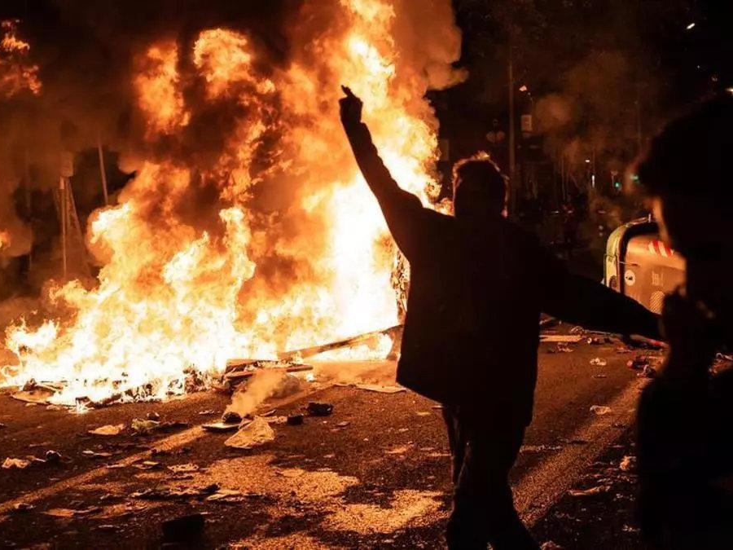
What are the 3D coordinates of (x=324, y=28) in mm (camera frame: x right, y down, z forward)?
(-538, -3163, 11444)

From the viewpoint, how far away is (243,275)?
34.9 feet

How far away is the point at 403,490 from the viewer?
5.65 m

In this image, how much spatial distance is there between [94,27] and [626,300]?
10507mm

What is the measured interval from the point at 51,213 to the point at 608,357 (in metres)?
12.6

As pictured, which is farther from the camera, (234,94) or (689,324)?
(234,94)

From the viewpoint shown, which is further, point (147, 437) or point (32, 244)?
point (32, 244)

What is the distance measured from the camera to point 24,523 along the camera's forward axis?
17.1 ft

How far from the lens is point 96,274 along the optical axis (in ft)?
58.1

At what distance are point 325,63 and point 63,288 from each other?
5931 mm

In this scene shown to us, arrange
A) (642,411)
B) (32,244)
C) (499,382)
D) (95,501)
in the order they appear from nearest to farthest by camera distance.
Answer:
(642,411) → (499,382) → (95,501) → (32,244)

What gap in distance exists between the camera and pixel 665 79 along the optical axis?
109 feet

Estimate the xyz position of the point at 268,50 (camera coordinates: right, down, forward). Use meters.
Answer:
(-1.24, -2.83, 11.28)

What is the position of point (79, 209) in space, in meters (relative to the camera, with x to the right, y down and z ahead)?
(-6.00, -1.38, 18.81)

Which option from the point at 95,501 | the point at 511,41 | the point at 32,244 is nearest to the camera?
the point at 95,501

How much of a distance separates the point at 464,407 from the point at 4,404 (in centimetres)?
636

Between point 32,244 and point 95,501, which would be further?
point 32,244

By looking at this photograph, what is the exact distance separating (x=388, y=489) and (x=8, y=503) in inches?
93.2

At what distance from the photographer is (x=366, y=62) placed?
11751mm

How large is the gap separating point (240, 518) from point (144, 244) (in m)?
5.81

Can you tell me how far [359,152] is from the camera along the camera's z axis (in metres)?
3.73

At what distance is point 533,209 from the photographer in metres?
28.0

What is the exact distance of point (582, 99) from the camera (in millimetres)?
32150
